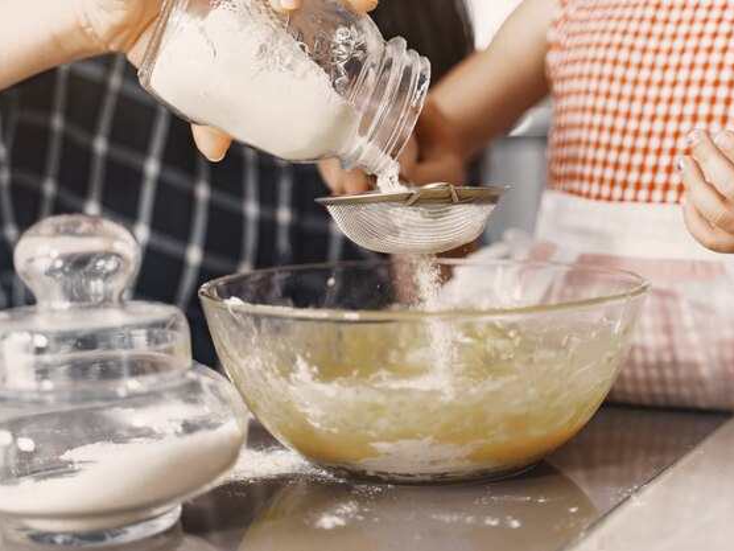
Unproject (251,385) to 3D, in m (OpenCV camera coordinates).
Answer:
(-0.07, 0.07, 0.66)

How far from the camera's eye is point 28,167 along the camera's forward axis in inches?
57.0

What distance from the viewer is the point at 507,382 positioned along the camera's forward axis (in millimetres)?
617

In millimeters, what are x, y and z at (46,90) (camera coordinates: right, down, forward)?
(-440, -254, 1425)

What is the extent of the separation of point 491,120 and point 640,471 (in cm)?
59

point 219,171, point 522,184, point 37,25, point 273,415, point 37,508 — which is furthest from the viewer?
point 522,184

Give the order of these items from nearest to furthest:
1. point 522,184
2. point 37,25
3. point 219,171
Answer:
point 37,25 → point 219,171 → point 522,184

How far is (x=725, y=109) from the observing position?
0.85 meters

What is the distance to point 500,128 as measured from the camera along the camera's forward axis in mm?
1221

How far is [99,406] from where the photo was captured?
56cm

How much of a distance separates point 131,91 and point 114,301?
0.75 metres

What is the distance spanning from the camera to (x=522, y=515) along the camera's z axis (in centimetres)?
59

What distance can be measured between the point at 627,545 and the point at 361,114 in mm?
321

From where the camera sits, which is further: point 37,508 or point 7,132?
point 7,132

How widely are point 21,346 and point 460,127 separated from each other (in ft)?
2.28

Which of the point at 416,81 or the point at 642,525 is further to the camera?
the point at 416,81

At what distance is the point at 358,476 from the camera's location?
655 mm

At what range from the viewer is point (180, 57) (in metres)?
0.62

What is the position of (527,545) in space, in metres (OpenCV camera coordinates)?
(0.08, 0.14, 0.55)

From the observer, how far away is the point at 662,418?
0.82 m

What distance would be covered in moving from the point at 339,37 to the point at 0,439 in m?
0.34

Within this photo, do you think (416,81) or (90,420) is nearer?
(90,420)

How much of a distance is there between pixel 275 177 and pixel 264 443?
0.75 m
